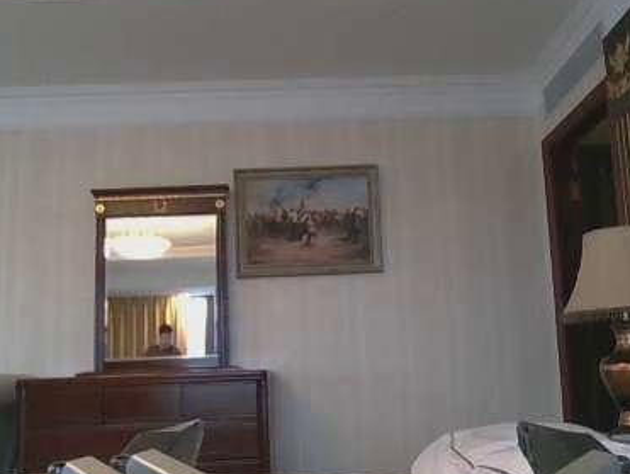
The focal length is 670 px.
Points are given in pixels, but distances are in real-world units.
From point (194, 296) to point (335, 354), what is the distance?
778 mm

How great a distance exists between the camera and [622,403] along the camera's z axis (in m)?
2.147

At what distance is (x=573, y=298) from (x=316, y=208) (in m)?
1.578

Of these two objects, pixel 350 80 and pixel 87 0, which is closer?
pixel 87 0

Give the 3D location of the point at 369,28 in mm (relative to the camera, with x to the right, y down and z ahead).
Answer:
(250, -954, 3110)

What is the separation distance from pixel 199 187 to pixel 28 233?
3.033 feet

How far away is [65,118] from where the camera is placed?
3602mm

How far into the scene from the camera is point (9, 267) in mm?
3441

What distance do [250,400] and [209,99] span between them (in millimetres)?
1650

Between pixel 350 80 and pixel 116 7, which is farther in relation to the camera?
pixel 350 80

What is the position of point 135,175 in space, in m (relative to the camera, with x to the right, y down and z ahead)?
(-0.945, -0.317, 3.548)

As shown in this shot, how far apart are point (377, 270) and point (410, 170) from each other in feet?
1.869

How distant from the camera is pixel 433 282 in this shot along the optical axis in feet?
11.278

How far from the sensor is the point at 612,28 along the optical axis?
2730 millimetres

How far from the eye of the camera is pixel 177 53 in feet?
10.730

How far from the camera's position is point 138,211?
3477 millimetres

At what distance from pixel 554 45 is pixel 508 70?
0.350 m

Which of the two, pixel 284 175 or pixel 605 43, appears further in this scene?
pixel 284 175

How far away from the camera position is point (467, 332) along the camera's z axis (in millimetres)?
3381

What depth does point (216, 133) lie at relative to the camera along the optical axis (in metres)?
3.599

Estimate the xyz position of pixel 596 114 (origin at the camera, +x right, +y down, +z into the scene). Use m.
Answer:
(1.253, -0.542, 2.962)
